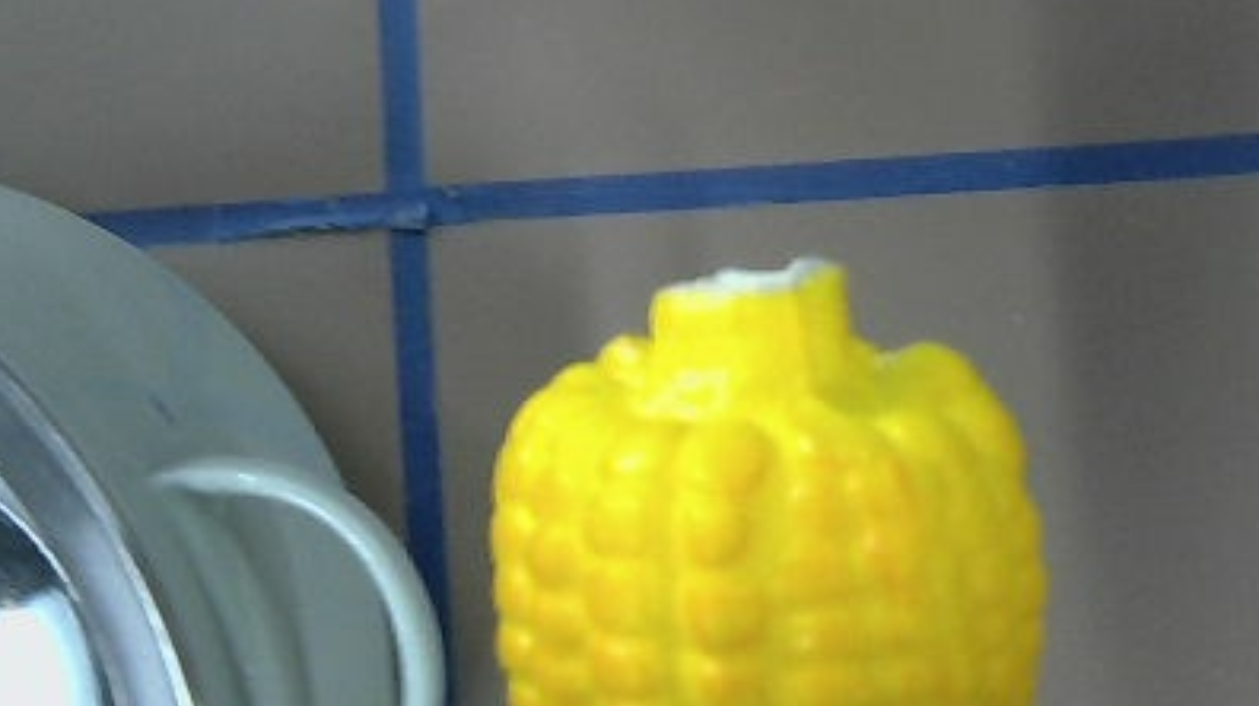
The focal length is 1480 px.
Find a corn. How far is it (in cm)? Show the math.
Pixel: (767, 532)
Opposite edges: (500, 636), (1041, 636)
Span in the image = 1041 - 500 = 541 px
True span ≈ 4.4 cm
Distance = focal length × true span / span in the image = 1480 × 4.4 / 541 = 12.0 cm
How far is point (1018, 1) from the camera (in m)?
0.367
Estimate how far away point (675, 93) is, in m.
0.371
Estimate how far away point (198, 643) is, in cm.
24.5
